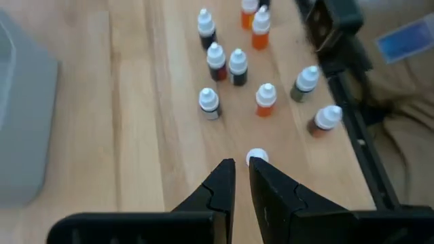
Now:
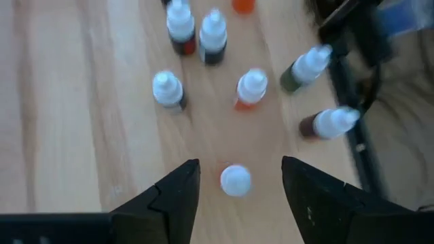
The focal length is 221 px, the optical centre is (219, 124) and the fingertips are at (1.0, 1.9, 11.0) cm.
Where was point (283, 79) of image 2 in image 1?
[291, 92]
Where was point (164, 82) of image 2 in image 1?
[206, 94]
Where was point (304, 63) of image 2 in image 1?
[302, 77]
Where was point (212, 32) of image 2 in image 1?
[237, 61]
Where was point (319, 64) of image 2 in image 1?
[312, 76]
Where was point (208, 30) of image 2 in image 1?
[234, 60]
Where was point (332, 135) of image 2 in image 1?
[328, 125]
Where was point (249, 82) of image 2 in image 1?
[263, 91]
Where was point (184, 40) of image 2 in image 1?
[218, 68]
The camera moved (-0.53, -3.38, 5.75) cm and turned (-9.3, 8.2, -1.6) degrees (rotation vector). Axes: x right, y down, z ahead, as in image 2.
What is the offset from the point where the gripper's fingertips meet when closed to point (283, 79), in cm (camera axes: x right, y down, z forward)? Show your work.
In image 1: (291, 92)
Lens distortion: small
Corrected for the turn = (291, 92) rotated by (9.3, -8.2, 1.6) degrees = (261, 58)
Parallax in x = 261 - 283 = -22 px
Pixels from centre = 261 - 219 = 42 px
Depth = (focal length * move right - pixels from centre * move ahead) / parallax = (221 * (-0.53) - 42 * 5.75) / (-22) = (-117.13 - 241.5) / (-22) = -358.63 / (-22) = 16.3 cm
Right of the camera = (x - centre x) * depth / focal length = (283 - 219) * 16.3 / 221 = 4.7 cm
Down from the camera = (y - centre y) * depth / focal length = (79 - 124) * 16.3 / 221 = -3.3 cm
Offset = (right, down, depth) - fingertips = (4.7, -3.3, 16.3) - (1.0, 1.9, 11.0) = (3.7, -5.2, 5.3) cm
Is that point where the fingertips would close? no
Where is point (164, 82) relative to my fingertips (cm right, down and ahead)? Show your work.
In image 1: (206, 94)
Lens distortion: small
Corrected for the turn = (206, 94) rotated by (9.3, -8.2, 1.6) degrees = (174, 54)
Parallax in y = 54 - 82 = -28 px
Pixels from centre = 54 - 124 = -70 px
Depth = (focal length * move down - pixels from centre * move ahead) / parallax = (221 * (-3.38) - (-70) * 5.75) / (-28) = (-746.98 - (-402.5)) / (-28) = -344.48 / (-28) = 12.3 cm
Right of the camera = (x - centre x) * depth / focal length = (164 - 219) * 12.3 / 221 = -3.1 cm
Down from the camera = (y - centre y) * depth / focal length = (82 - 124) * 12.3 / 221 = -2.3 cm
Offset = (right, down, depth) - fingertips = (-3.1, -2.3, 12.3) - (1.0, 1.9, 11.0) = (-4.1, -4.2, 1.3) cm
Is that point where the fingertips would close? no
